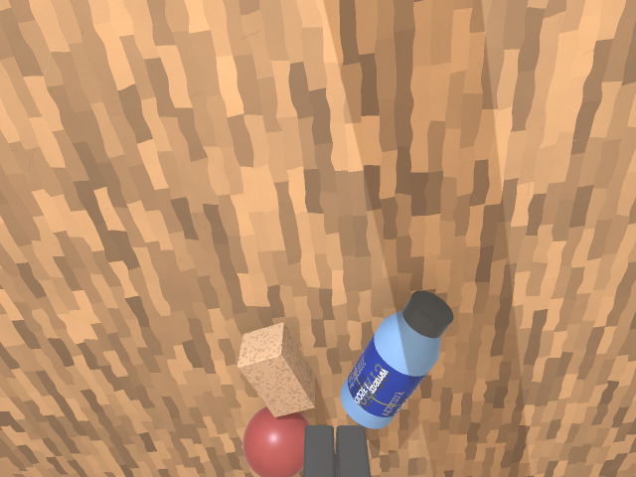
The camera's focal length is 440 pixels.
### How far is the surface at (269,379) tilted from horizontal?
0 degrees

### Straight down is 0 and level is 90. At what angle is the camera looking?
34 degrees

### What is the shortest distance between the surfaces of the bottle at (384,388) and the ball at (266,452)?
4 cm

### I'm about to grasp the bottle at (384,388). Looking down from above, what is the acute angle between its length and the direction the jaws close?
70 degrees

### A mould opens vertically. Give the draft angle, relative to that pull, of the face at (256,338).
0 degrees

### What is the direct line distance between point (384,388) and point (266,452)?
11 cm

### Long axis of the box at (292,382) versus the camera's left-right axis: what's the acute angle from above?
69 degrees

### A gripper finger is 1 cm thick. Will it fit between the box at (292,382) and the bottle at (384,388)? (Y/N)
Y

